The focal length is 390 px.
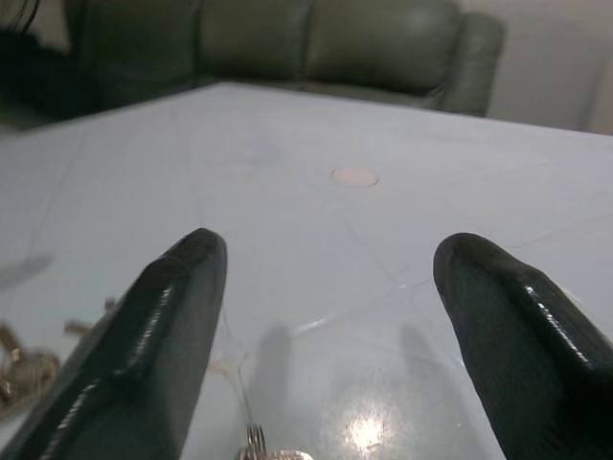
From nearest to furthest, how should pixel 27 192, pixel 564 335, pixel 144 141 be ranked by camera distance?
pixel 564 335 → pixel 27 192 → pixel 144 141

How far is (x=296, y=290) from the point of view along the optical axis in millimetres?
241

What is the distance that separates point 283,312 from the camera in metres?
0.22

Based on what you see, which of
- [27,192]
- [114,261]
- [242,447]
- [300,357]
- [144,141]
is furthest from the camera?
[144,141]

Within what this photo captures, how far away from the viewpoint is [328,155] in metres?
0.47

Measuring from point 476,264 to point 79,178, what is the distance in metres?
0.37

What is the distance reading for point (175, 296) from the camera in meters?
0.07

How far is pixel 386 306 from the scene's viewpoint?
23.4cm

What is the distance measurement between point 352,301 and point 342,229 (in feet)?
0.29

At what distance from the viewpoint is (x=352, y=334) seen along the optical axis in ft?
0.69

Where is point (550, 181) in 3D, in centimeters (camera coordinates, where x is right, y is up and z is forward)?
(28.3, 5.1, 45.2)

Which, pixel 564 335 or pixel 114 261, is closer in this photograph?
pixel 564 335

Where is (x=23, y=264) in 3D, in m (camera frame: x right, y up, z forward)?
(-0.175, -0.024, 0.242)

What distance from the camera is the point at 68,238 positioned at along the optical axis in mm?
270

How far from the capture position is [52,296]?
0.22 metres

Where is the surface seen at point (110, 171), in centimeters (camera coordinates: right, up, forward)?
(-18.8, 5.3, 37.5)

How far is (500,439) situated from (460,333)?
0.90 inches

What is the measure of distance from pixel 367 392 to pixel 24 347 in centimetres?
16.6

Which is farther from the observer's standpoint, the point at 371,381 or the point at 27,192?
the point at 27,192

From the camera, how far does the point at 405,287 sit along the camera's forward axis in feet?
0.82

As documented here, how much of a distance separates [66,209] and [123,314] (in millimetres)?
291

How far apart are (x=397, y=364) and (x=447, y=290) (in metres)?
0.11

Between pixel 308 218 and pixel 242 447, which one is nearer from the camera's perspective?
pixel 242 447
